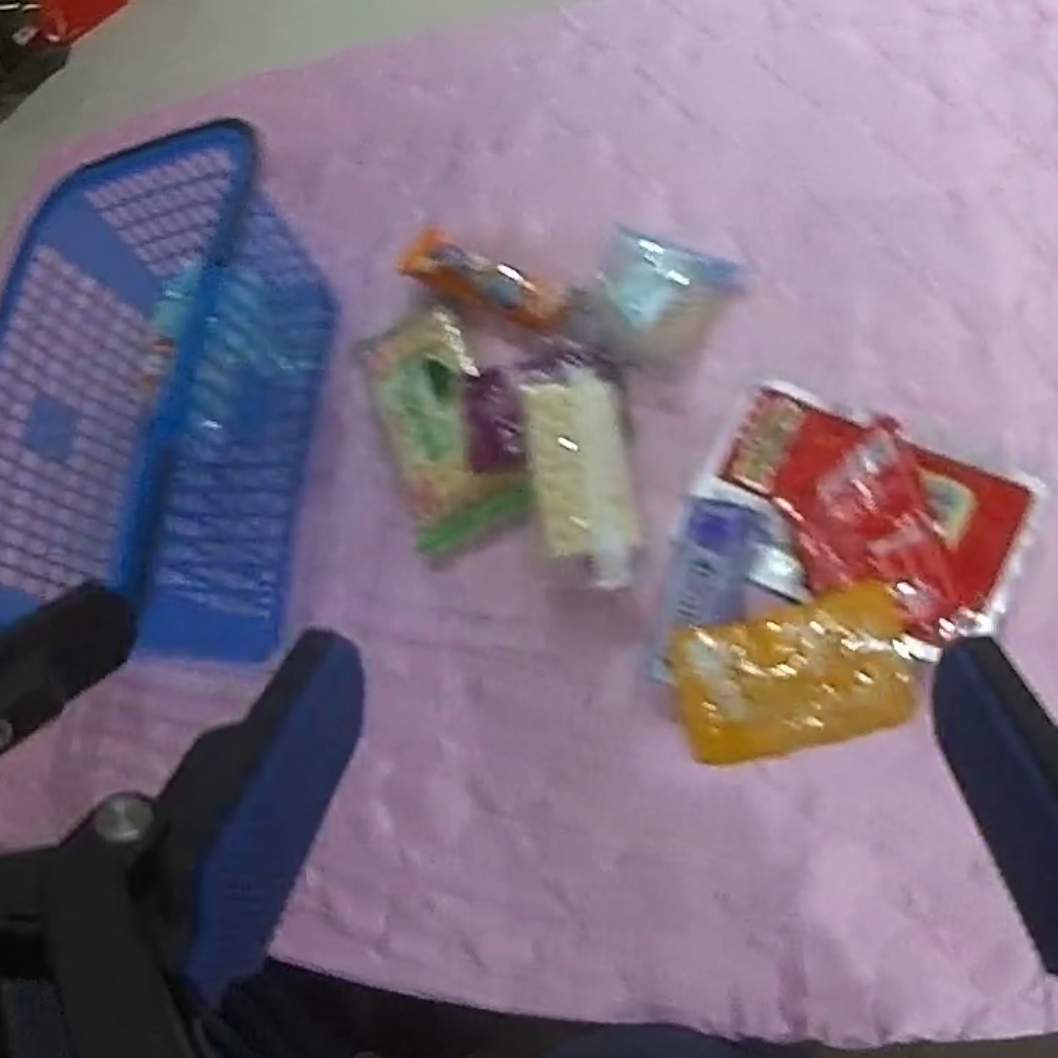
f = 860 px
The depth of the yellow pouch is 32 centimetres.
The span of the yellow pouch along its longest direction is 9 centimetres.
